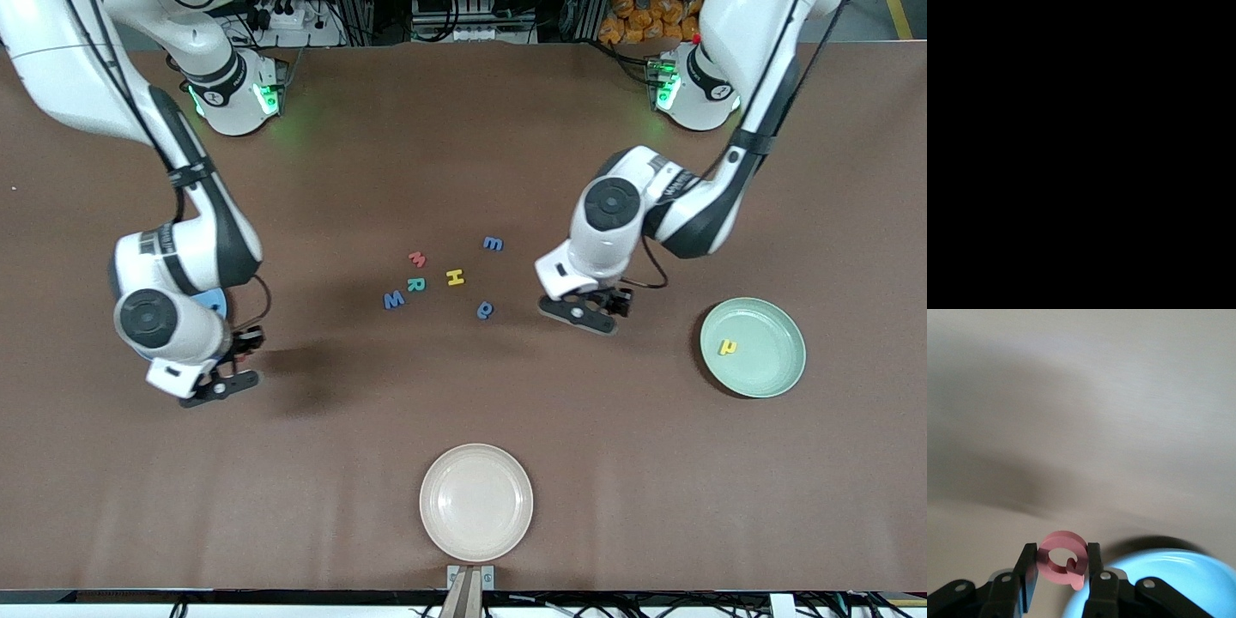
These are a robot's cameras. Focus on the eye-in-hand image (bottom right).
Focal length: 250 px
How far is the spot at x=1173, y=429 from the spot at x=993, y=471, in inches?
I'd say 6.5 inches.
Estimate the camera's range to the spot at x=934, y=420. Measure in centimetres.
Depth: 20.3 centimetres.
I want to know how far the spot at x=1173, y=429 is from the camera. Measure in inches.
8.7 inches from the camera.
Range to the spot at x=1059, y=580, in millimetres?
The depth is 152 millimetres.
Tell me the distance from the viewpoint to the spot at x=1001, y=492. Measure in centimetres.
Depth: 22.7 centimetres.
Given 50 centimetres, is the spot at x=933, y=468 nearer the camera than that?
Yes
